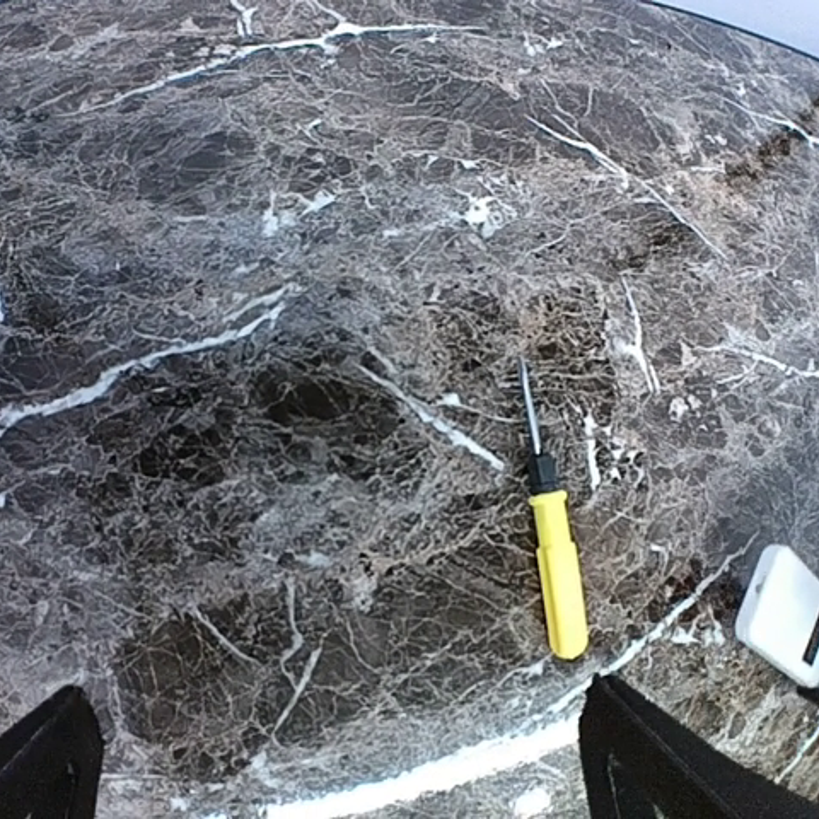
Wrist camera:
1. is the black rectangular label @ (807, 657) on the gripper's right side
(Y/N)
Y
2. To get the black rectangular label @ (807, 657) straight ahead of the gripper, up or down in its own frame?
down
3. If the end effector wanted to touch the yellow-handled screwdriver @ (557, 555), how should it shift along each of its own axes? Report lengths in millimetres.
103 to the right; 77 down; 142 forward
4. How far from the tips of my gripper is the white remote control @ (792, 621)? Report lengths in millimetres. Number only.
287
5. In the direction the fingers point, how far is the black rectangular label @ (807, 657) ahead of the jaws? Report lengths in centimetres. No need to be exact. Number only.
10
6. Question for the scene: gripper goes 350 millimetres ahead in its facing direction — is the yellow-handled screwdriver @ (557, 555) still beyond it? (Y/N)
N
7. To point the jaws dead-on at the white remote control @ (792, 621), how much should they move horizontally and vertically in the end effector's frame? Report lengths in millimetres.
245 to the right; 109 down
